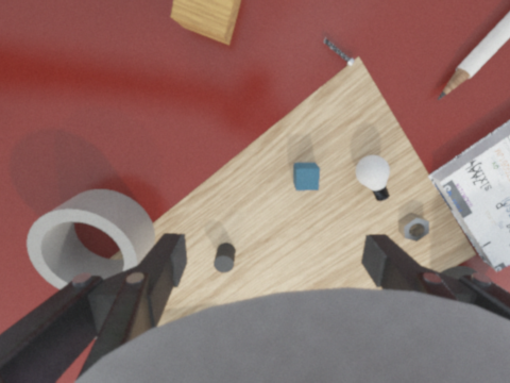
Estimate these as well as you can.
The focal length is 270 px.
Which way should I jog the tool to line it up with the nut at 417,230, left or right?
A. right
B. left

A. right

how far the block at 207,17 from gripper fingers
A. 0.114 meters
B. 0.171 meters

B. 0.171 meters

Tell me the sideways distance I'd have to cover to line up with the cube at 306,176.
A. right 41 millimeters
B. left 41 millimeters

A. right 41 millimeters

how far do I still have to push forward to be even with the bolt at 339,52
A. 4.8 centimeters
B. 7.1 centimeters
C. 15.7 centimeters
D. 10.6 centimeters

C. 15.7 centimeters

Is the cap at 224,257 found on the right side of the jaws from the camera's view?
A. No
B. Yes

A. No

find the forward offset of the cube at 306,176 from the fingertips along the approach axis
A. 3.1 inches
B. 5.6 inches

B. 5.6 inches

